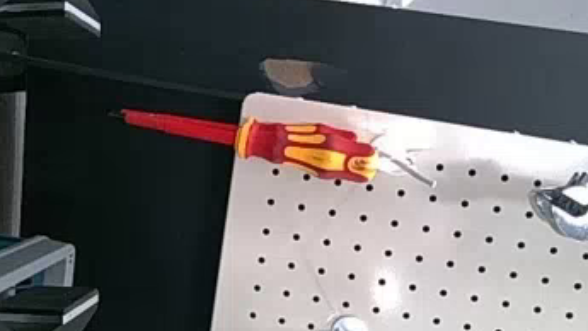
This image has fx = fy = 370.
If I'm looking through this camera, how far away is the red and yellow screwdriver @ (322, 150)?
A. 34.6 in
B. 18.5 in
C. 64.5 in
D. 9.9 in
D
